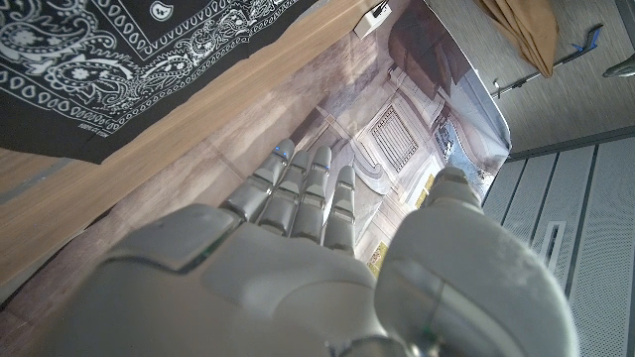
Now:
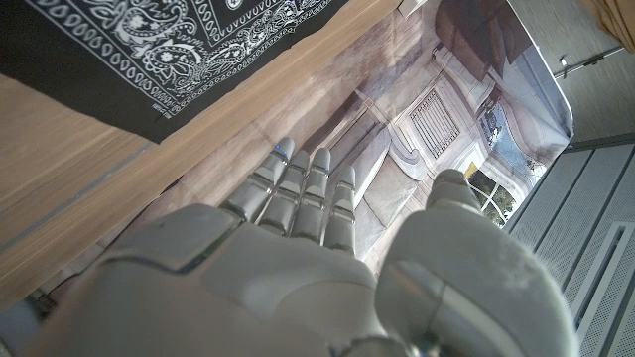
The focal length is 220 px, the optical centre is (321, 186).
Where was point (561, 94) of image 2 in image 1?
[498, 111]
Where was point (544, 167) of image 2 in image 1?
[491, 176]
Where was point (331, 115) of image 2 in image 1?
[293, 132]
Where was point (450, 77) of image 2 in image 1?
[406, 95]
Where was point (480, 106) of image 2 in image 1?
[434, 122]
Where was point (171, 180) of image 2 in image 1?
[100, 211]
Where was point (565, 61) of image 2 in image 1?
[497, 84]
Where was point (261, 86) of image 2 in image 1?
[210, 101]
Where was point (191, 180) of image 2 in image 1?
[128, 209]
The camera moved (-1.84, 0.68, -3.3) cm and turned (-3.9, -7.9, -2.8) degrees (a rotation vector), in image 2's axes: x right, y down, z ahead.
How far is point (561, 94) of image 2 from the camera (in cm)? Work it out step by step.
Same point in image 1: (498, 111)
Lens distortion: small, but non-square pixels can throw off triangulation
Depth by eye ≈ 95.8 cm
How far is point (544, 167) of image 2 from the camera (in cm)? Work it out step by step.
Same point in image 1: (491, 176)
Lens distortion: small
Corrected for the turn = (491, 176) rotated by (3.9, 7.9, 2.8) degrees = (547, 169)
Parallax in x = 547 − 544 = 3 px, too small to triangulate
Depth by eye ≈ 91.0 cm
